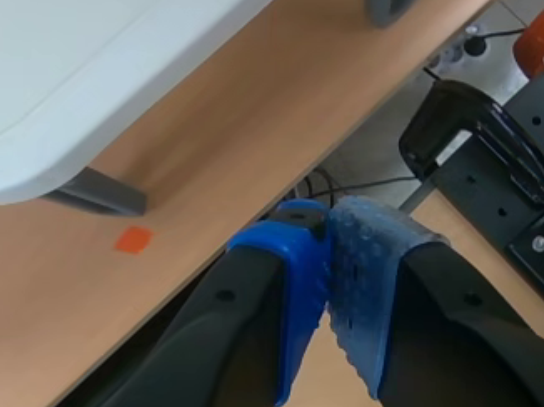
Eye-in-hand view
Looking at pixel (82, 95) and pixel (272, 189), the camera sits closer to pixel (82, 95).
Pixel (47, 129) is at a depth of 10.5 inches.
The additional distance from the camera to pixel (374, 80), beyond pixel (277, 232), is 14.7 inches.
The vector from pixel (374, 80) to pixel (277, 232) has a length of 15.4 inches.
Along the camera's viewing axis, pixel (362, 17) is 19.4 inches out.
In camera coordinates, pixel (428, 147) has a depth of 21.3 inches.
